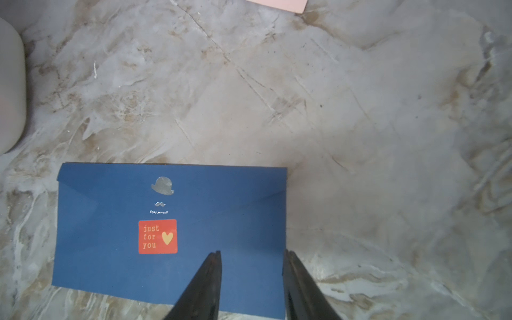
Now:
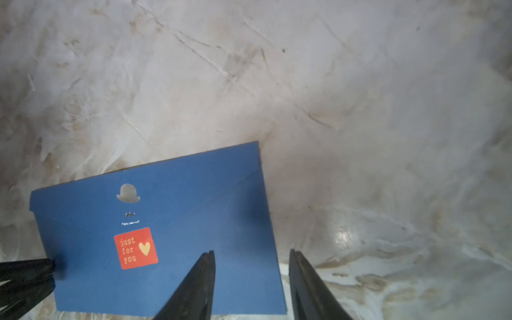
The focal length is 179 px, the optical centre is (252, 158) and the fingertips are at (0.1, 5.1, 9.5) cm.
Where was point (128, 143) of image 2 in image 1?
[174, 143]
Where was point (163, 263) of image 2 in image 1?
[181, 254]
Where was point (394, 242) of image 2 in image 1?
[383, 270]
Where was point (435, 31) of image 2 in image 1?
[427, 122]
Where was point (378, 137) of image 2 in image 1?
[380, 186]
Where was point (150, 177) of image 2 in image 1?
[188, 176]
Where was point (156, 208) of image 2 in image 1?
[187, 204]
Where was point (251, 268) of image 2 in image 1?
[260, 273]
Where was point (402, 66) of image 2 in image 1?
[403, 139]
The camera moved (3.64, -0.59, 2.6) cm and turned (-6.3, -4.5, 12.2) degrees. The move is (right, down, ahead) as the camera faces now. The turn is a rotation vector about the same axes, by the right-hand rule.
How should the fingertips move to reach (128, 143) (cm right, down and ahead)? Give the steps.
In image 1: (174, 143)
Lens distortion: small
With the camera's turn undone = (174, 143) rotated by (6.3, 4.5, -12.2) degrees = (186, 139)
Parallax in x = 186 - 128 = 58 px
Pixels from centre = 186 - 252 = -66 px
Depth = (focal length * move right - pixels from centre * move ahead) / parallax = (179 * 3.64 - (-66) * 2.6) / 58 = (651.56 - (-171.6)) / 58 = 823.16 / 58 = 14.2 cm
Right of the camera = (x - centre x) * depth / focal length = (128 - 252) * 14.2 / 179 = -9.8 cm
Down from the camera = (y - centre y) * depth / focal length = (143 - 158) * 14.2 / 179 = -1.2 cm
From the fingertips = (right, down, depth) - fingertips = (-9.8, -1.2, 14.2) - (0.1, 5.1, 9.5) = (-9.9, -6.3, 4.7) cm
Would closing now pinch that exact spot? no
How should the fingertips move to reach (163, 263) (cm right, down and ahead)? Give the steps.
In image 1: (181, 254)
Lens distortion: small
With the camera's turn undone = (181, 254) rotated by (6.3, 4.5, -12.2) degrees = (218, 238)
Parallax in x = 218 - 163 = 55 px
Pixels from centre = 218 - 252 = -34 px
Depth = (focal length * move right - pixels from centre * move ahead) / parallax = (179 * 3.64 - (-34) * 2.6) / 55 = (651.56 - (-88.4)) / 55 = 739.96 / 55 = 13.5 cm
Right of the camera ≈ -6.7 cm
Down from the camera ≈ 7.4 cm
From the fingertips = (right, down, depth) - fingertips = (-6.7, 7.4, 13.5) - (0.1, 5.1, 9.5) = (-6.8, 2.3, 4.0) cm
Would closing now pinch that exact spot? no
